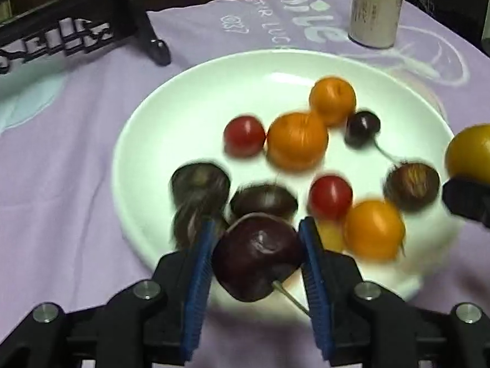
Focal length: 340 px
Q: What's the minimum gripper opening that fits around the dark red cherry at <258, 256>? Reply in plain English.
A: It's about 3.1 centimeters across.
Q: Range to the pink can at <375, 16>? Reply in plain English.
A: 38.6 centimeters or so.
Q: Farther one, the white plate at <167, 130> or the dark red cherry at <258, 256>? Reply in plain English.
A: Looks like the white plate.
